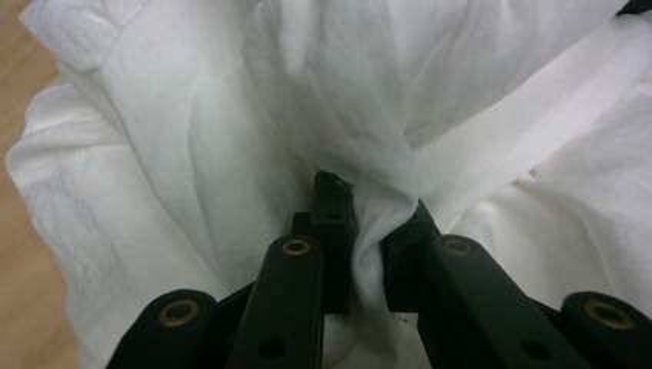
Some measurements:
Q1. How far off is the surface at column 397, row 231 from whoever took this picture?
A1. Its depth is about 7.9 centimeters.

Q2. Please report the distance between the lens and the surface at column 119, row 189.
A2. I'd say 10.6 centimeters.

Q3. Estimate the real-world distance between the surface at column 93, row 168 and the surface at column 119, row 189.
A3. Around 1.3 centimeters.

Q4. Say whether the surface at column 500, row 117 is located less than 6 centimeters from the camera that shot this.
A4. No.

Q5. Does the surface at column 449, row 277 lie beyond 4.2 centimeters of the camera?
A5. Yes.

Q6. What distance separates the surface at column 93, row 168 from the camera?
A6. The depth is 10.9 centimeters.

